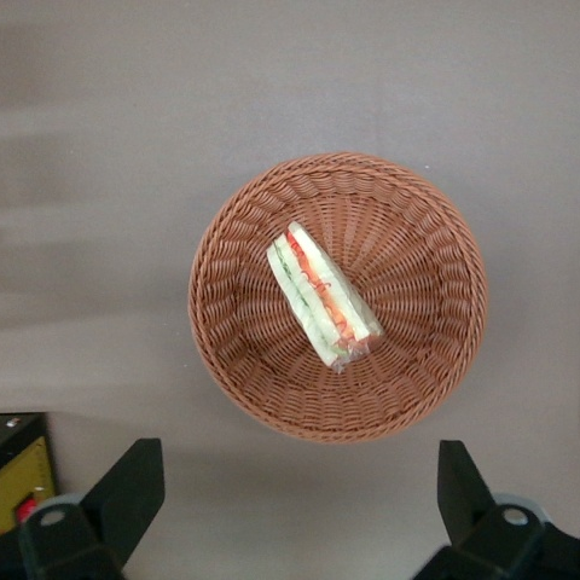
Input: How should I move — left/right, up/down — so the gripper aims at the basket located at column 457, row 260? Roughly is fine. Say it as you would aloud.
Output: Right by thirteen centimetres, then up by four centimetres
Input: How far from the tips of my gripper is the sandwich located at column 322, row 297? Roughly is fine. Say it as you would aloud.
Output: Twenty-six centimetres
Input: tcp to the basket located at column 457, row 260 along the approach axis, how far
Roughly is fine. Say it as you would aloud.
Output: Thirty-one centimetres
